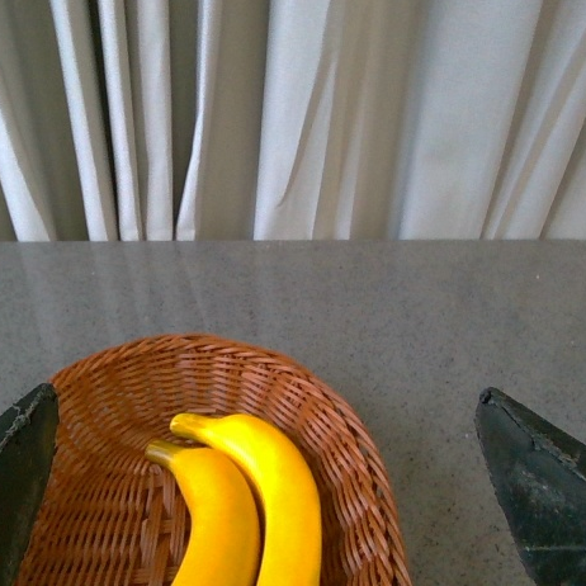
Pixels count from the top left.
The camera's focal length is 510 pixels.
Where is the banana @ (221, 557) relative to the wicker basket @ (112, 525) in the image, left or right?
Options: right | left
right
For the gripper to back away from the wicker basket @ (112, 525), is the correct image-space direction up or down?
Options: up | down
up
